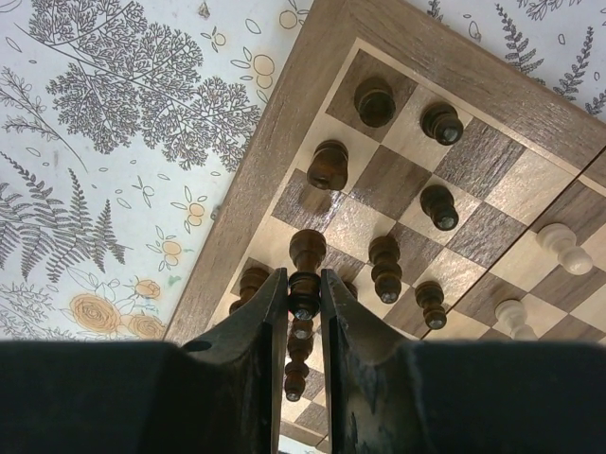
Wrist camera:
lens-to-chessman at (307,251) distance (centimeters)	16
measured distance the chessman at (307,251) to pixel (350,79) (centimeters)	8
measured depth of pixel (40,300) (centimeters)	28
viewer distance to pixel (381,223) (centimeters)	19
pixel (214,91) depth (centimeters)	20
pixel (156,88) vs pixel (281,301) nearer camera	pixel (281,301)
